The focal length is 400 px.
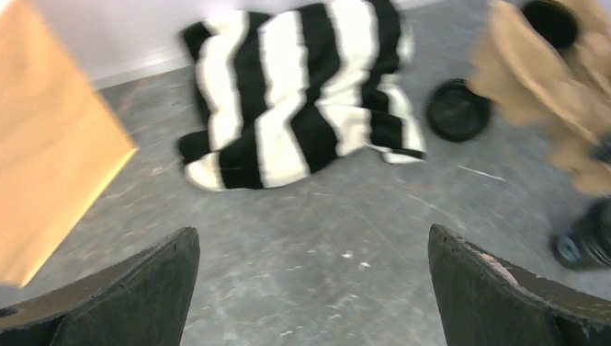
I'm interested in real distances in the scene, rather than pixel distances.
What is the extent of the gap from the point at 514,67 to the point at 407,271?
29.7cm

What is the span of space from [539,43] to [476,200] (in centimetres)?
29.6

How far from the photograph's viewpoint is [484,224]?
53.2 cm

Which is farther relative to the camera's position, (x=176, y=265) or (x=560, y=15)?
(x=560, y=15)

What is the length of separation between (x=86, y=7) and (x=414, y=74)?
464mm

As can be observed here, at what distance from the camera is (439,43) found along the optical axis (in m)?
0.656

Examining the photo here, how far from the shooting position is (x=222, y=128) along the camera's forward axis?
1.684 feet

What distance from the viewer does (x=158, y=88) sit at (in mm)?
589

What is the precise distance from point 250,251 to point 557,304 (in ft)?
1.467

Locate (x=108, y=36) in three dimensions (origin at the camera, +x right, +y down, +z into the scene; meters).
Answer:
(-0.266, -0.185, 0.548)

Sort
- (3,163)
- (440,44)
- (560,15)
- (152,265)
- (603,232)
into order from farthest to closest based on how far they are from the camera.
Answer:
(440,44)
(560,15)
(603,232)
(3,163)
(152,265)

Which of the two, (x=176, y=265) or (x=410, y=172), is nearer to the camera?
(x=176, y=265)

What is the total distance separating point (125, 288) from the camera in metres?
0.092

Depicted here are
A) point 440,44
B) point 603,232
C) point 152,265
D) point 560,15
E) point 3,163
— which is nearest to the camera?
point 152,265

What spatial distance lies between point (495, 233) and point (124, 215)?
1.608ft

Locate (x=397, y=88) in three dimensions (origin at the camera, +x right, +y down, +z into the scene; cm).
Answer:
(13.4, -12.1, 57.6)

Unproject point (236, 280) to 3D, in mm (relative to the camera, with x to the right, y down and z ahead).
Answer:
(-84, 131, 485)

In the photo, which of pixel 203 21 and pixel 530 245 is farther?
pixel 203 21

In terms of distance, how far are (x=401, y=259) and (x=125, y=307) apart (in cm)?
45.3

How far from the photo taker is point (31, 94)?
14.03 inches

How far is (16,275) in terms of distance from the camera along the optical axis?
45.3cm

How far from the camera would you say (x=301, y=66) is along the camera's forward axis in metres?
0.542

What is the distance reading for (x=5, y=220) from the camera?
39.9 centimetres
